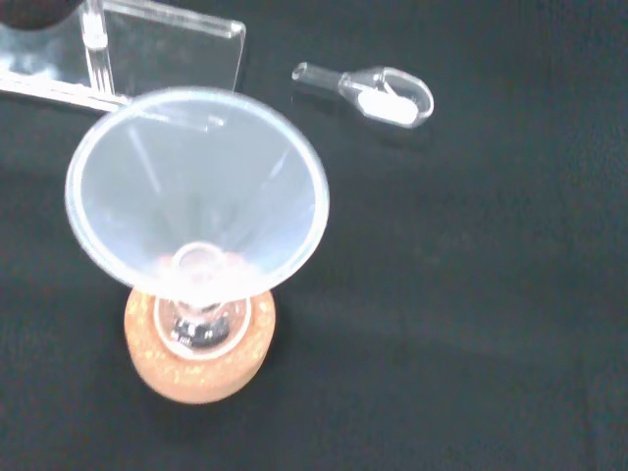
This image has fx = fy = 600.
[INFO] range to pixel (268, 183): 25 cm
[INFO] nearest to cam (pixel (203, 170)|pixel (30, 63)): Pixel (203, 170)
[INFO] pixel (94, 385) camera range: 32 cm
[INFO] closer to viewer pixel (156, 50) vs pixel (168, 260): Pixel (168, 260)
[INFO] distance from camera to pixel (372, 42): 49 cm
